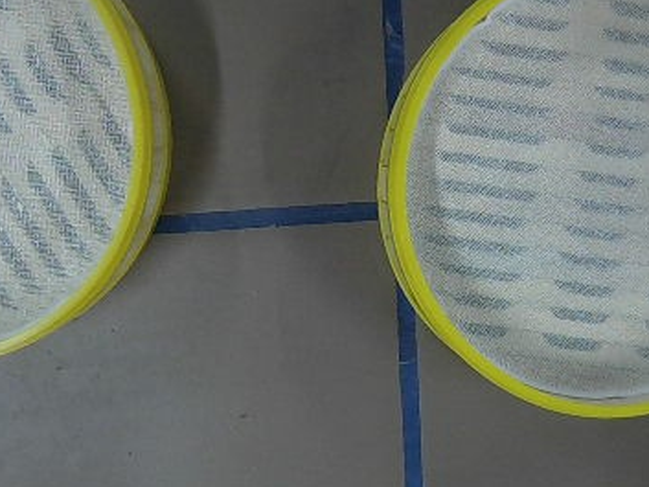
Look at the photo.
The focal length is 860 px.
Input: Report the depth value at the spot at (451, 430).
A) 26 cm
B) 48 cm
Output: B
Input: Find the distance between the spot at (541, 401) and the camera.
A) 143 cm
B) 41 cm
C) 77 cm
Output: B
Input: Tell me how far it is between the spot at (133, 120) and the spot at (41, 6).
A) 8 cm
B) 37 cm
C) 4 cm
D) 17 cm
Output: A
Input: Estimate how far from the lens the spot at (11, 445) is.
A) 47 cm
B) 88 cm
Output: A
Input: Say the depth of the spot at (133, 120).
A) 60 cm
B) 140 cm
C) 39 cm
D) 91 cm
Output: C
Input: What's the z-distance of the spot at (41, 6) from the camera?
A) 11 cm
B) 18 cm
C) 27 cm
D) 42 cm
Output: D
